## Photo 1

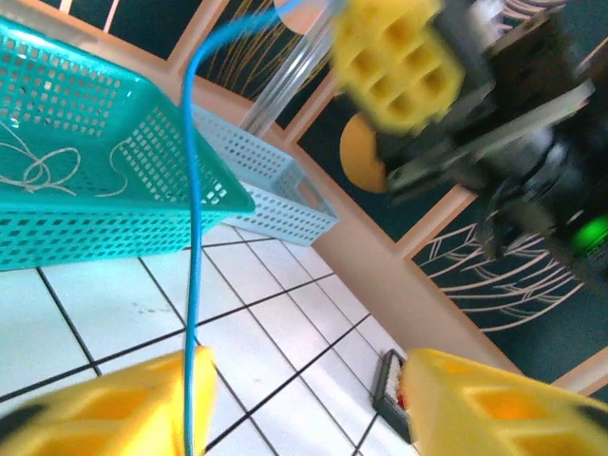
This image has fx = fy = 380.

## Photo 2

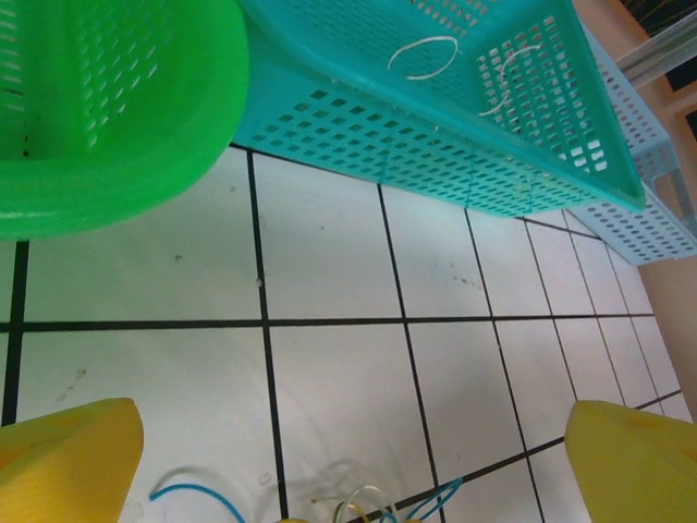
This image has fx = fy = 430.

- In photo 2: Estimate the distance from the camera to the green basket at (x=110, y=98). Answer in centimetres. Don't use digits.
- sixteen centimetres
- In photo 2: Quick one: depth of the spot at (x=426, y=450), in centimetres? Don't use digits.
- twenty-five centimetres
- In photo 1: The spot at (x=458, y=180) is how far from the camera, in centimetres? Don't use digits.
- twenty-one centimetres
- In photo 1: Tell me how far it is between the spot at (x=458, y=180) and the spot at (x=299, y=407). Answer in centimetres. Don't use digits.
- thirty centimetres
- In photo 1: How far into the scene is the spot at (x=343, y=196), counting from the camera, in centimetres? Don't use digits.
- seventy-eight centimetres
